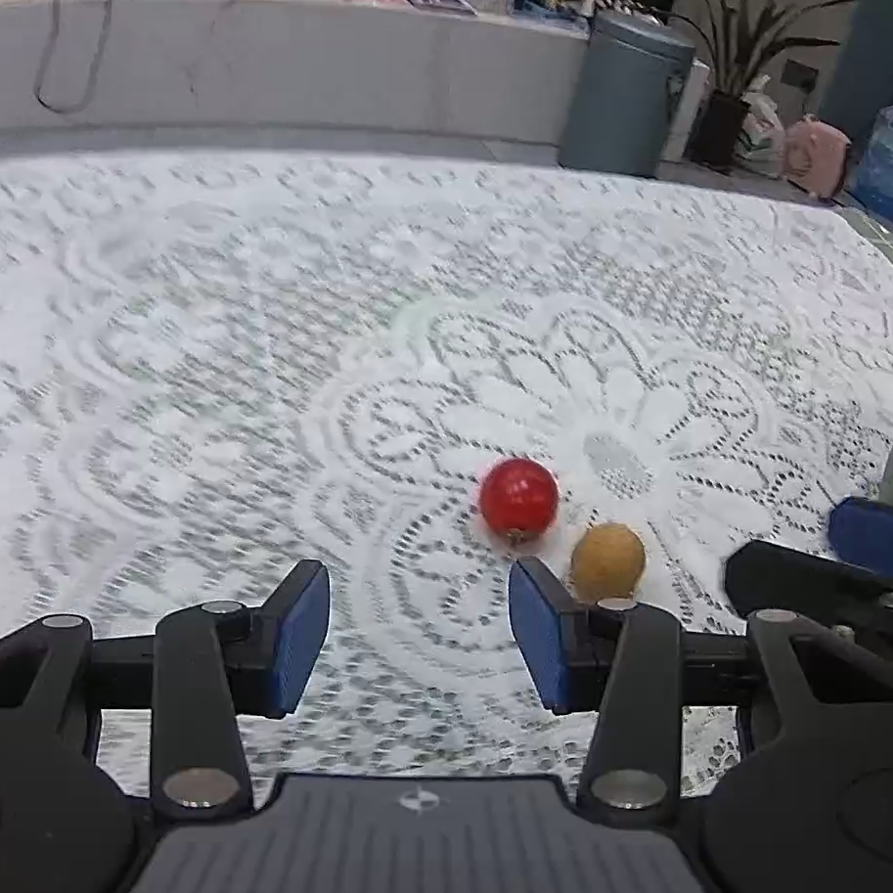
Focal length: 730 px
To get rid of the grey bin at pixel (634, 64) with a single half-width crop, which side should I cut away, right or left? Return JSON.
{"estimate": "right"}
After flipping this image so left swaps with right, is the tan round fruit at pixel (606, 558) on the left or right? Return JSON.
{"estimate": "left"}
